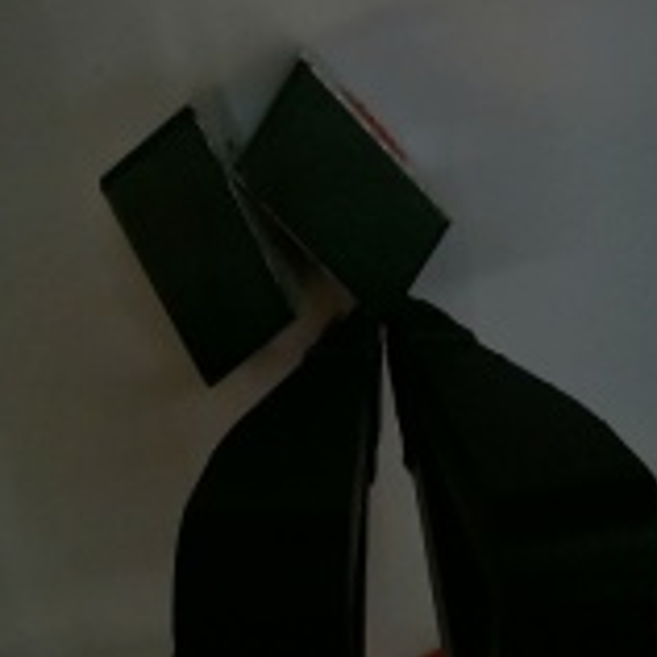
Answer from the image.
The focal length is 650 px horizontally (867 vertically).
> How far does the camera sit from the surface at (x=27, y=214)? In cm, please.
15.3
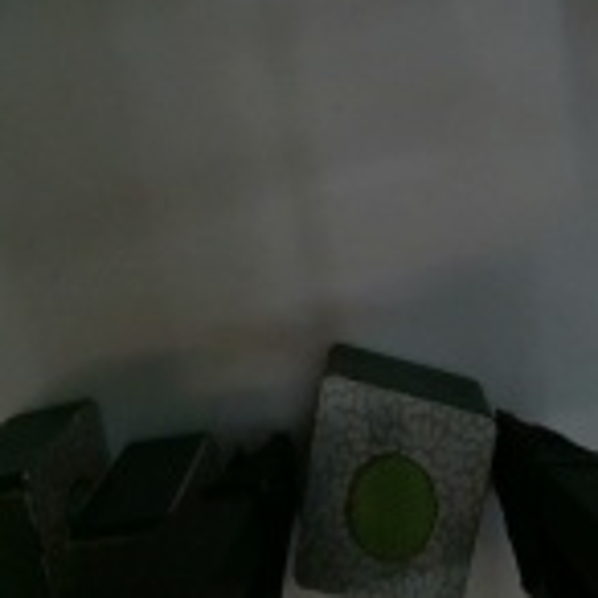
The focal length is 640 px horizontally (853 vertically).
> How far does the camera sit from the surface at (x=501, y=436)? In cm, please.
13.1
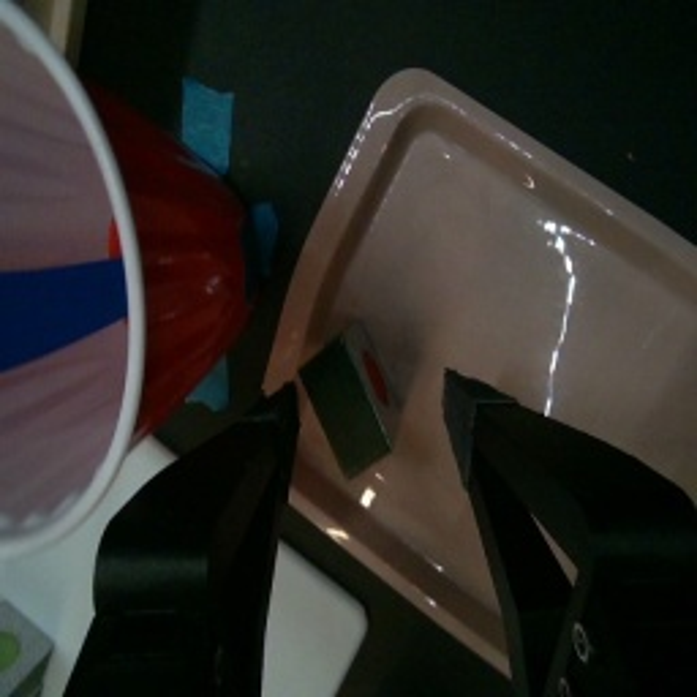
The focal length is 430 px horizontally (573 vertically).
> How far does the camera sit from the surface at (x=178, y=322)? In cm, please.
12.3
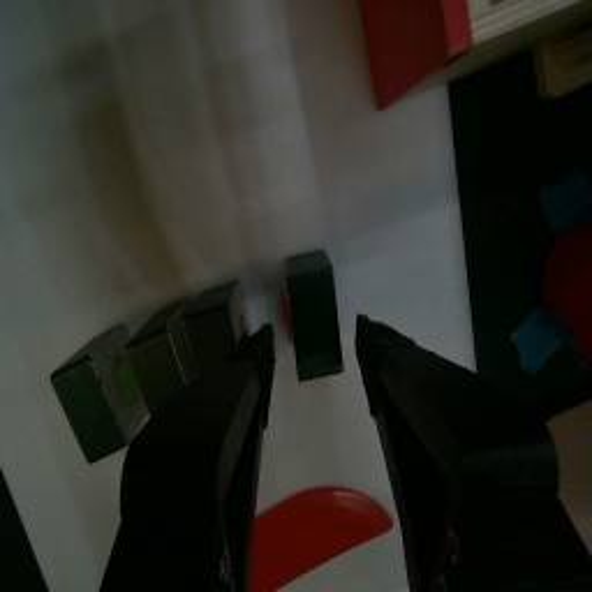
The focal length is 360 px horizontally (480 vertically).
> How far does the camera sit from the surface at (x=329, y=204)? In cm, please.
18.4
